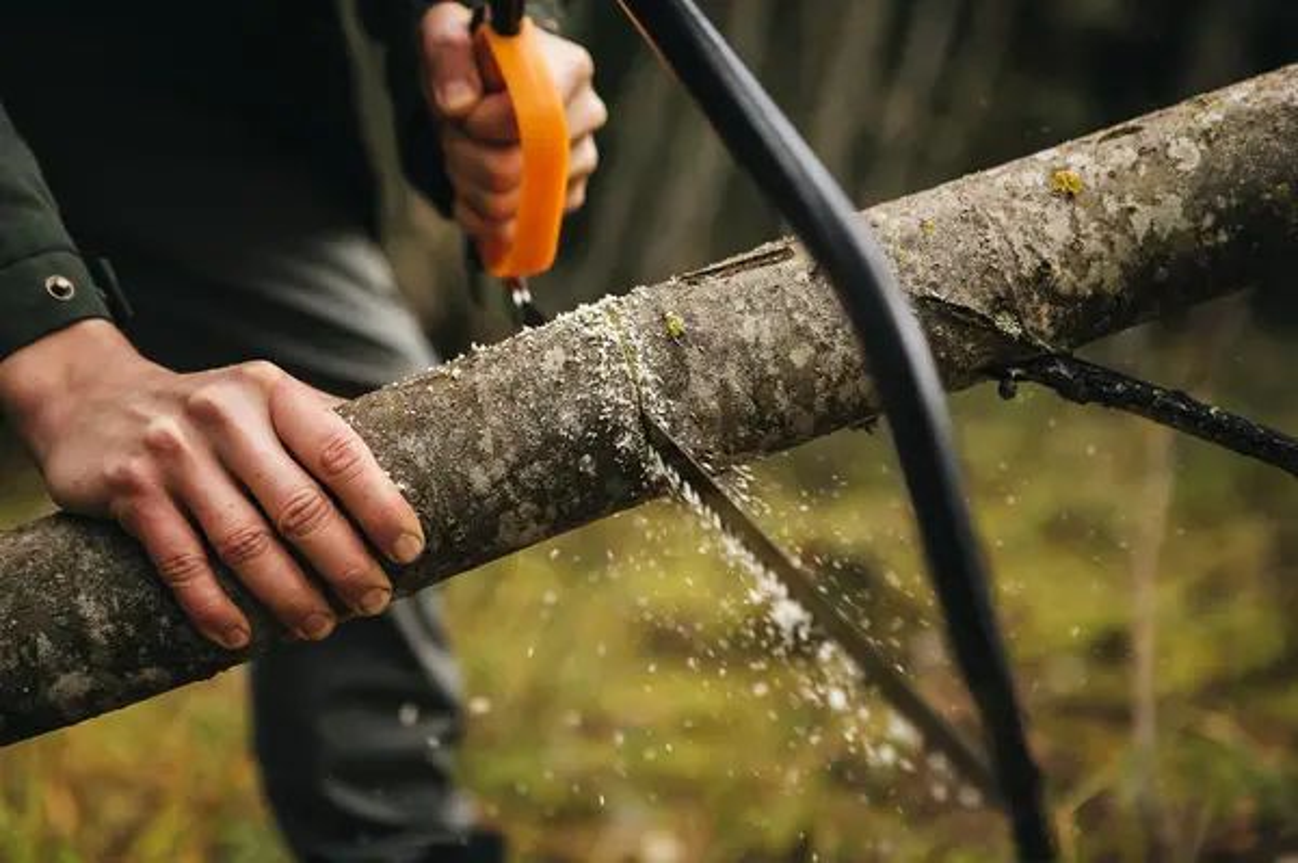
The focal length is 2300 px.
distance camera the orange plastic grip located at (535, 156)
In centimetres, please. 107.1 cm
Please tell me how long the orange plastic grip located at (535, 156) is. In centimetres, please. 12.0 cm
